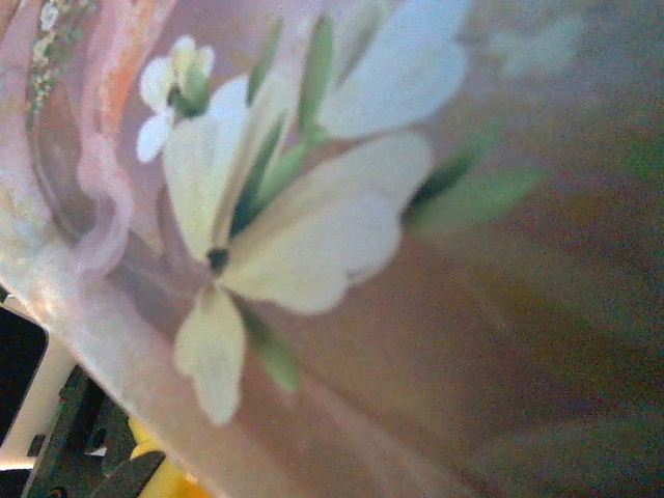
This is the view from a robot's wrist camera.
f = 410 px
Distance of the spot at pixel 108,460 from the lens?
The spot at pixel 108,460 sits about 0.123 m away.
